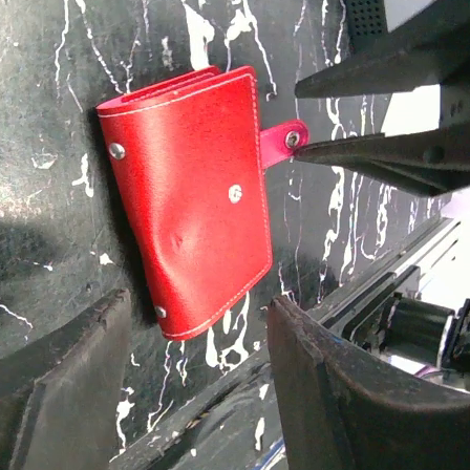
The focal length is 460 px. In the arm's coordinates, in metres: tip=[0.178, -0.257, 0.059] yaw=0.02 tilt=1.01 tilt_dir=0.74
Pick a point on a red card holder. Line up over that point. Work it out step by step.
Red card holder: pixel (183, 133)
Where the gripper would land: (95, 268)
Gap right in the image ≈ 0.029 m
Gap up in the image ≈ 0.052 m
Image right, in the arm's axes = (cos(yaw), sin(yaw)) = (cos(0.02), sin(0.02)) = (1.000, 0.020)
Image up, in the arm's axes = (-sin(yaw), cos(yaw)) = (-0.020, 1.000)
Move = gap right × image right + gap up × image up = 0.029 × (1.000, 0.020) + 0.052 × (-0.020, 1.000) = (0.028, 0.053) m
Goal = tip + move = (0.178, -0.257) + (0.028, 0.053) = (0.206, -0.204) m
Distance to move = √(0.028² + 0.053²) = 0.060 m
Lined up already (within 0.02 m)? 0.060 ≥ 0.02, so no
